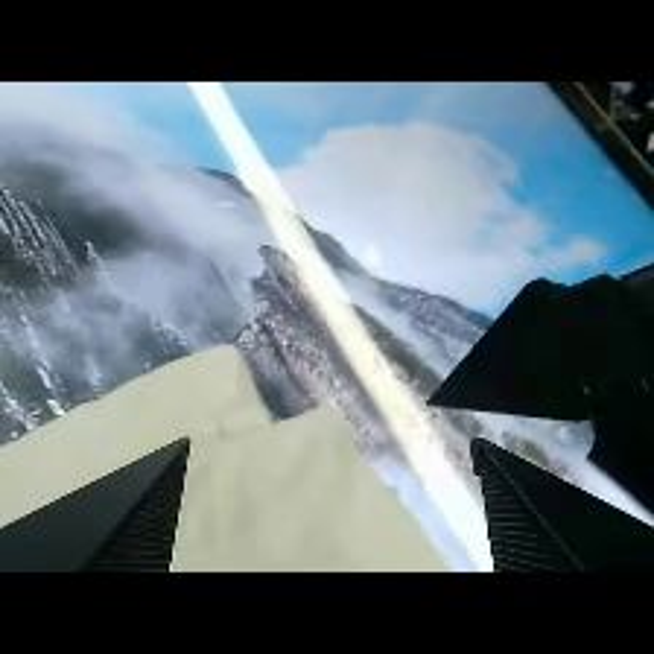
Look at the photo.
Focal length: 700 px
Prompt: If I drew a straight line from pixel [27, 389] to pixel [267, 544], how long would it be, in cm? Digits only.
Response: 13.3

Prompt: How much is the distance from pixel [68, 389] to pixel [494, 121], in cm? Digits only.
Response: 46.4

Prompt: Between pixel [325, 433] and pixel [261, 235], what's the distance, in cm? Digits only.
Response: 13.8

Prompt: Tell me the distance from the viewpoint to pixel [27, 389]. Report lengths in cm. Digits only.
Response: 32.7

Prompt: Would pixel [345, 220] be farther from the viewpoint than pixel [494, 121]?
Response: no

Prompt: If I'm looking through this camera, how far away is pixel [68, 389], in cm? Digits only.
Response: 33.4

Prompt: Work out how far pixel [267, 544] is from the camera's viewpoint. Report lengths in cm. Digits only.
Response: 32.7

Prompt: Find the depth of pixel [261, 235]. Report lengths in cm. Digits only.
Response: 44.0

